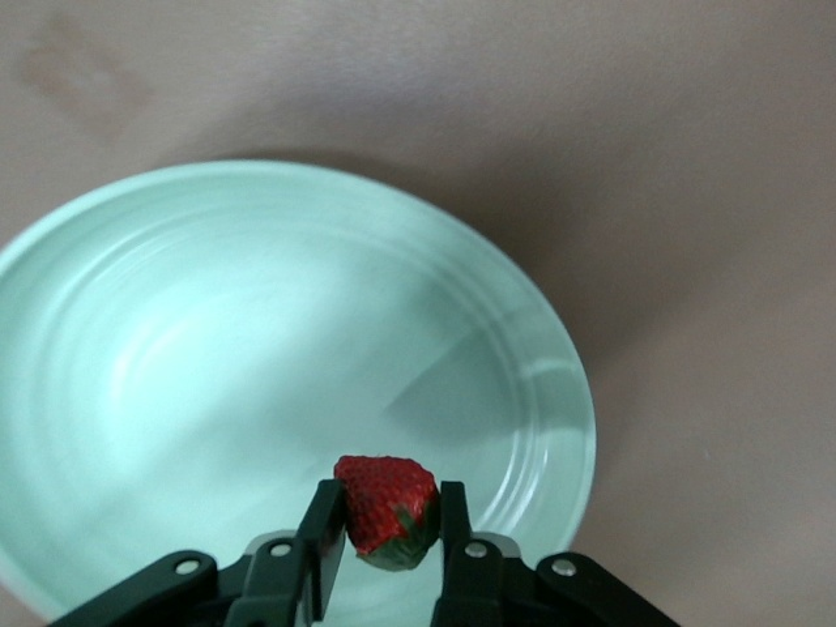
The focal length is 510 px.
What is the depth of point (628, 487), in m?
0.199
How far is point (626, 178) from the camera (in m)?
0.155
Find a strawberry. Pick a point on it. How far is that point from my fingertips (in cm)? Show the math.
Where the fingertips would meet: at (390, 510), depth ≈ 16.4 cm
Strawberry: at (382, 495), depth ≈ 14.1 cm
Ahead = object depth - fingertip depth = 14.1 - 16.4 = -2.3 cm
Right of the fingertips ≈ -0.1 cm
Down from the fingertips ≈ -1.3 cm
Distance = √(ahead² + right² + down²) = √((-2.3)² + (-0.1)² + (-1.3)²) = 2.6 cm
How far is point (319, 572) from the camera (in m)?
0.126
